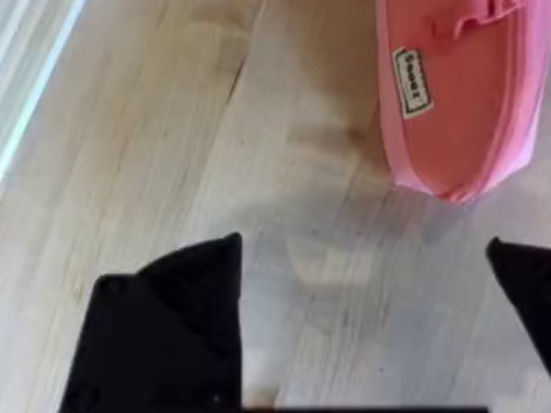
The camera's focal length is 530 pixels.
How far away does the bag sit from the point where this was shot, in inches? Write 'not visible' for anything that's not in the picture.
Approximately 10.0 inches

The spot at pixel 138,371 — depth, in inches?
Approximately 4.3 inches

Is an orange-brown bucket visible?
No

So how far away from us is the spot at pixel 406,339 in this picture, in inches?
Approximately 12.0 inches

